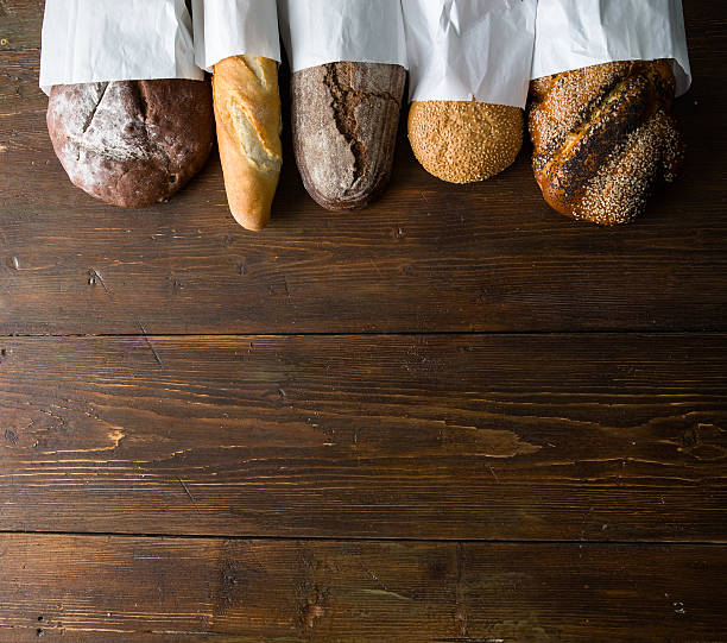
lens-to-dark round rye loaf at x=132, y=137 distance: 77cm.
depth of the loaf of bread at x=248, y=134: 76cm.
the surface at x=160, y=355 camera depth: 83cm.
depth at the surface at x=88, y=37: 75cm.
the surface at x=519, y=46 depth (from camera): 75cm.
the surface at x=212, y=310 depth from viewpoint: 83cm.
